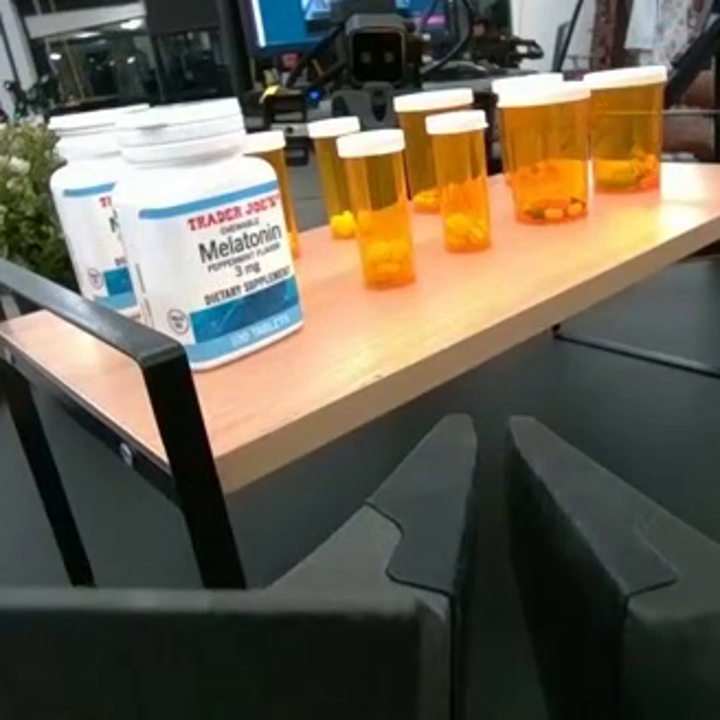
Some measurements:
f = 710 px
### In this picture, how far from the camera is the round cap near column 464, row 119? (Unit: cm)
31.4 cm

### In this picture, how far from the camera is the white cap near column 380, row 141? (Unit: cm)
27.7 cm

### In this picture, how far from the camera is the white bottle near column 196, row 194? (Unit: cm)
22.0 cm

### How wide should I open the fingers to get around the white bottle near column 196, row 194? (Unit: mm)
51 mm

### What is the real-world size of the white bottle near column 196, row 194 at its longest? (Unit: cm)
8.3 cm

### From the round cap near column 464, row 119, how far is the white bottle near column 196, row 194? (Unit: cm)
13.9 cm

